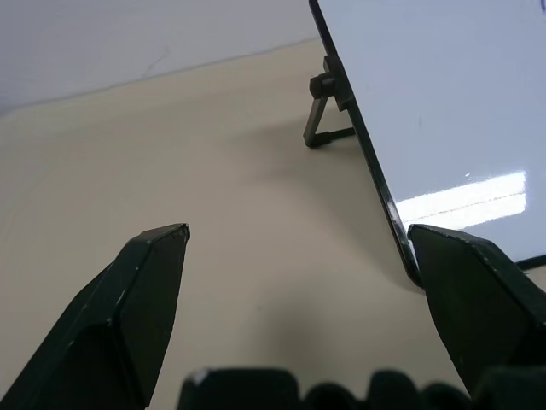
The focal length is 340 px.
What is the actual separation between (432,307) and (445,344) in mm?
10

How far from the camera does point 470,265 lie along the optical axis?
0.243ft

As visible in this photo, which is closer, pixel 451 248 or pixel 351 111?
pixel 451 248

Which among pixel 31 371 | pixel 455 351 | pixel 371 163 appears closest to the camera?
pixel 31 371

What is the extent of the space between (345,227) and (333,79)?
9.1cm

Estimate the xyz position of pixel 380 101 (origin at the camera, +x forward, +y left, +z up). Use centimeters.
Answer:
(19.3, -6.1, 6.0)

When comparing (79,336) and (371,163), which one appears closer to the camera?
(79,336)

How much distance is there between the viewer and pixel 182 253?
0.098 metres

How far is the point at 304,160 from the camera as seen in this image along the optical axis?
26.7cm

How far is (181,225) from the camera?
3.87 inches

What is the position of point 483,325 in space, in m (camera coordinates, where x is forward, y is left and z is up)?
(0.070, -0.044, -0.025)

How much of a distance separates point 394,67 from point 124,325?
195mm

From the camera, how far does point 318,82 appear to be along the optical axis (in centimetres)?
20.9

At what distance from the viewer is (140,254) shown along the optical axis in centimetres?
7.3

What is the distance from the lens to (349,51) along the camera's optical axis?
20.3cm

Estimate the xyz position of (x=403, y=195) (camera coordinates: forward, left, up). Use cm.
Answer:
(17.9, -6.9, 0.6)

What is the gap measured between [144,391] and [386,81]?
0.191 m

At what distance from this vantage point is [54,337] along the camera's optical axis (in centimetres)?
5.7

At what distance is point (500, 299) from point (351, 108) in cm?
15.2

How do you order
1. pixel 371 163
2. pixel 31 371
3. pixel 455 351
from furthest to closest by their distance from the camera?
pixel 371 163, pixel 455 351, pixel 31 371

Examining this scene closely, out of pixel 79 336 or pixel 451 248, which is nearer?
pixel 79 336

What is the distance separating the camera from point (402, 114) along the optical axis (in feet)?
0.617
